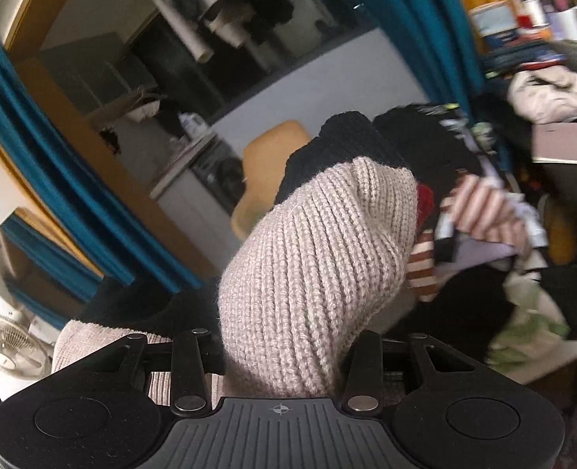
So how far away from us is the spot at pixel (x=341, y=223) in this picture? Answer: The camera is 8.5 centimetres from the spot at pixel (x=341, y=223).
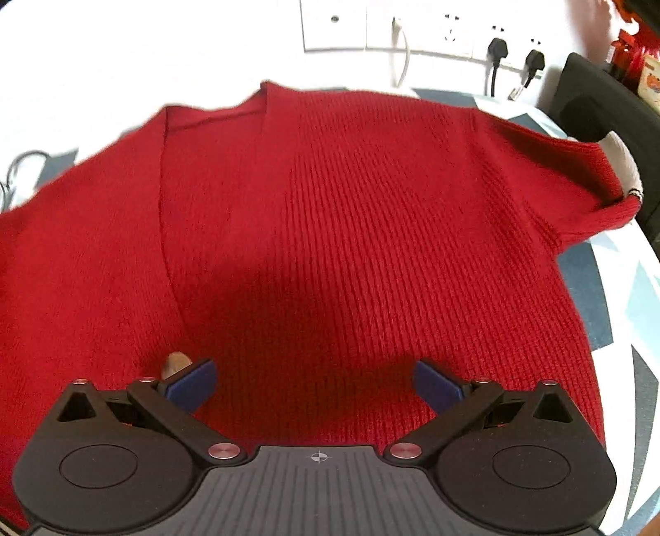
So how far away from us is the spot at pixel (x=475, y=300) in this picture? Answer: The camera is 18.5 centimetres from the spot at pixel (x=475, y=300).
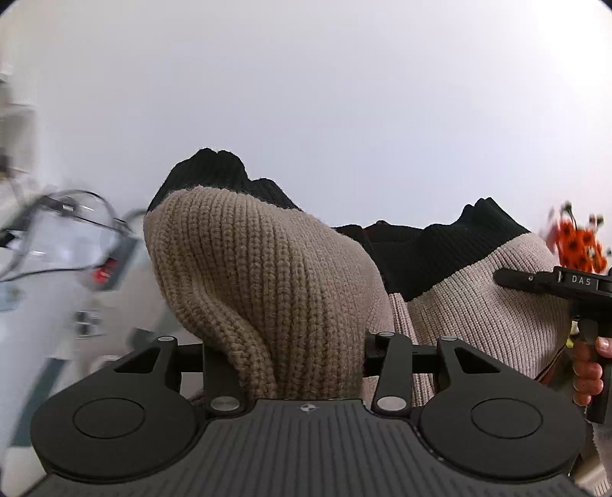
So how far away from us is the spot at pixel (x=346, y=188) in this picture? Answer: The camera is 54.3 centimetres from the spot at pixel (x=346, y=188).
